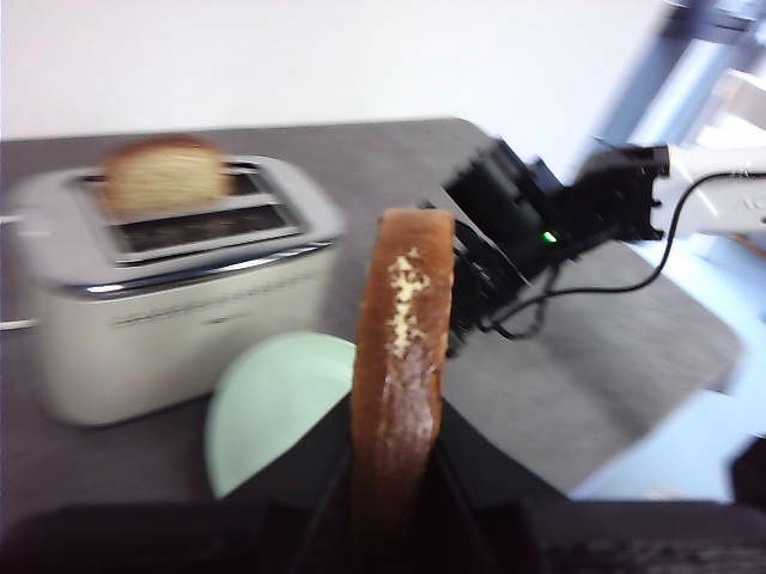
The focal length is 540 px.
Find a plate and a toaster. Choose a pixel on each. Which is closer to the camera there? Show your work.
Plate: at (269, 408), depth ≈ 48.6 cm
Toaster: at (157, 300), depth ≈ 40.0 cm
Compare the depths: 40.0 < 48.6
Answer: toaster
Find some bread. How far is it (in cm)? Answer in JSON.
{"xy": [401, 347], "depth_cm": 9.2}
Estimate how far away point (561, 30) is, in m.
1.34
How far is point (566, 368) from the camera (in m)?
0.72
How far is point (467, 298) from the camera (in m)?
0.49
